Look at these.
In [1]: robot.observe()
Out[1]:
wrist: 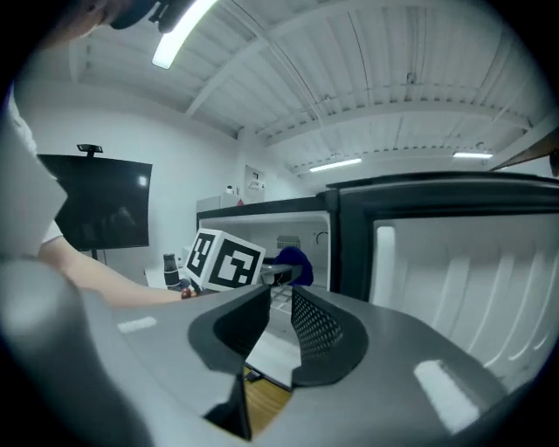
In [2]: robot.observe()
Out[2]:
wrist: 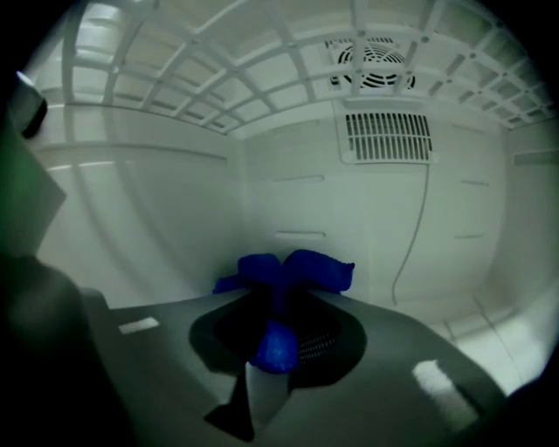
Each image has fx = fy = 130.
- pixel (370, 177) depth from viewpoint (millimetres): 109
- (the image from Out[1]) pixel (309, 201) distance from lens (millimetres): 186
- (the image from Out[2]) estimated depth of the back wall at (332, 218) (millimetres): 131
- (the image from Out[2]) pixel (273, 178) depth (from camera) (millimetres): 146
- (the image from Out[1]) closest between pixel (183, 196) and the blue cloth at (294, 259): blue cloth at (294, 259)
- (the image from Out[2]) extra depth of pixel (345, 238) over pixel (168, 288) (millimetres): 49
